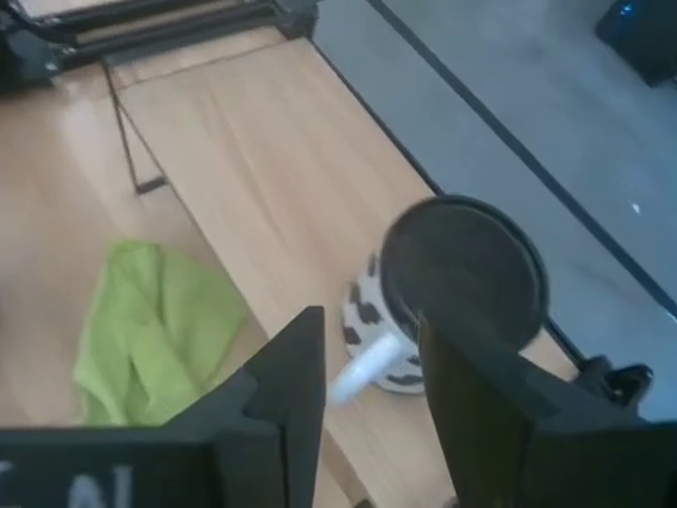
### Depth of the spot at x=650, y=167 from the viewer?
203 cm

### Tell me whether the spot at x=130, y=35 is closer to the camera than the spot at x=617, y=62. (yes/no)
Yes

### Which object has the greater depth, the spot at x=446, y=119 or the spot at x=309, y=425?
The spot at x=446, y=119

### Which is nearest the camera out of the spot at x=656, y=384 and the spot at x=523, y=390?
The spot at x=523, y=390

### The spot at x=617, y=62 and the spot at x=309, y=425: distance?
290 cm

